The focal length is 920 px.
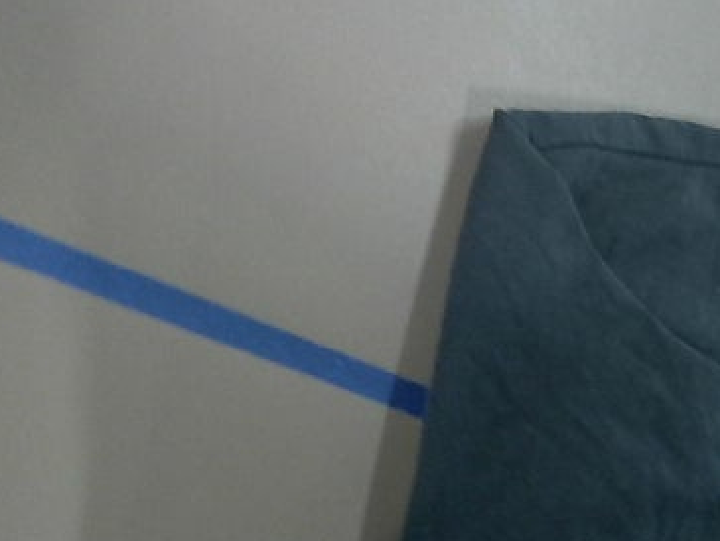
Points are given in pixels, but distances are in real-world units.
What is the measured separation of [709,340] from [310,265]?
5.98 inches

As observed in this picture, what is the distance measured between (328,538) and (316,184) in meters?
0.106

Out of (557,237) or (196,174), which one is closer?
(196,174)

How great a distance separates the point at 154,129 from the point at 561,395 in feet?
0.497

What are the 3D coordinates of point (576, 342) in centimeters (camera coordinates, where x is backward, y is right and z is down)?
(-30.1, 7.2, 2.4)

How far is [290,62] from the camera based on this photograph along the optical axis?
11.01 inches

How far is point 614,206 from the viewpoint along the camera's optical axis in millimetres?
314

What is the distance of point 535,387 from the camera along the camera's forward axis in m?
0.294

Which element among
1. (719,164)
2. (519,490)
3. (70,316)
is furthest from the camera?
(719,164)

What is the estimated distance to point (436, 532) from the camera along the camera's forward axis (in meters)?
0.289

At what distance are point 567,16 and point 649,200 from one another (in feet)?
0.235

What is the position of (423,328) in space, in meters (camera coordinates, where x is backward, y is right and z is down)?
(-0.293, 0.020, 0.019)

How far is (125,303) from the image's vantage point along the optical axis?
26.3 cm

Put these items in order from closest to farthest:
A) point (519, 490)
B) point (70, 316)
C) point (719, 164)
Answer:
point (70, 316), point (519, 490), point (719, 164)

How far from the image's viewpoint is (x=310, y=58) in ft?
0.924

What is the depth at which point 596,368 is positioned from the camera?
0.303 metres

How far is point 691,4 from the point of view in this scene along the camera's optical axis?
1.089 ft

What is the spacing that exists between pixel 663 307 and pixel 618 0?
0.112 meters

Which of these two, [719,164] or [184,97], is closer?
[184,97]

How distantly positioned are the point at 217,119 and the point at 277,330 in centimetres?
6.4

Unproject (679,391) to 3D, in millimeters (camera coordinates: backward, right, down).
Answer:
(-314, 112, 43)

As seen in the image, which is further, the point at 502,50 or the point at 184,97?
the point at 502,50

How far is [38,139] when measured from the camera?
0.256 metres
